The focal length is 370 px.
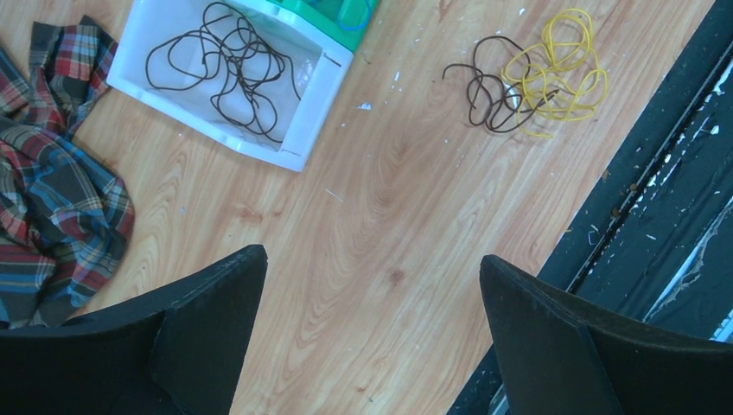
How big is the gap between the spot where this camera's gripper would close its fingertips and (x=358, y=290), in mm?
247

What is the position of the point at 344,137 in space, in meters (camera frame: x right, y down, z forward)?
(-0.029, -0.074, 0.375)

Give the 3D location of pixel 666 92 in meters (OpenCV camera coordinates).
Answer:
(0.260, -0.106, 0.327)

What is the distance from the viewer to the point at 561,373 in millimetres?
83

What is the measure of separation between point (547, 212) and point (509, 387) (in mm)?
272

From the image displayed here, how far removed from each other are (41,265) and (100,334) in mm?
460

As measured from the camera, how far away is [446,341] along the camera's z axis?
378 mm

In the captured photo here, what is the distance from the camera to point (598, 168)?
0.339 m

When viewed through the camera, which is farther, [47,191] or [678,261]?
[47,191]

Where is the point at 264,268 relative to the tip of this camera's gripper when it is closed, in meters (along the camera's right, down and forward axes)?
(-0.044, 0.005, 0.005)

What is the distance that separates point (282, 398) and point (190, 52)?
0.379 meters

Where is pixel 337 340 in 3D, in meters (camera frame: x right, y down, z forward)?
(-0.038, 0.137, 0.397)

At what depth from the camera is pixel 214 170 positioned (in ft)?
1.319

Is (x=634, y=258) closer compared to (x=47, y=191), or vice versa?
(x=634, y=258)

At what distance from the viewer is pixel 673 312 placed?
33.5cm

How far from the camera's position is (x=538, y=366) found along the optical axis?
94 mm

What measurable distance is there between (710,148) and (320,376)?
431 mm

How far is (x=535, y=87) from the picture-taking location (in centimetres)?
34.1

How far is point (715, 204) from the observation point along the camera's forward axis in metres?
0.325

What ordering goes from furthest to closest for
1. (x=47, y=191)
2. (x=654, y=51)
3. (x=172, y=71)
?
1. (x=47, y=191)
2. (x=172, y=71)
3. (x=654, y=51)

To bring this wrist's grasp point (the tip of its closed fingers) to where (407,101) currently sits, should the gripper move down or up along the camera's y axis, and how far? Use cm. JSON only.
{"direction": "up", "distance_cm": 12.5}

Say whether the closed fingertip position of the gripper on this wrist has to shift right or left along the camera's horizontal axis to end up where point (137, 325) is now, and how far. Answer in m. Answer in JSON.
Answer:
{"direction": "left", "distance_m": 0.045}

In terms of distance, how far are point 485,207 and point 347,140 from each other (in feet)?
0.496

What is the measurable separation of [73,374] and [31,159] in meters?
0.476

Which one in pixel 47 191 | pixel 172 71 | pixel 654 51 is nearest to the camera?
pixel 654 51

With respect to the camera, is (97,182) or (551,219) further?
(97,182)

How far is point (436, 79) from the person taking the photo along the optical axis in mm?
355
